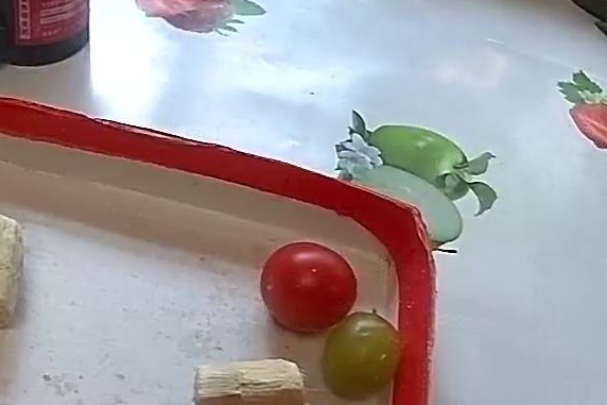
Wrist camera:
Q1. In the camera's frame, what displacement brings the red tray at (415, 245) to where the green grape at (360, 353) is? Give left/right, up/down and forward/back. Measure in centimeters.
A1. left: 2.5 cm; down: 3.6 cm; back: 2.5 cm

Q2. Is the green grape less wide than 5 cm? Return a boolean.
A2. true

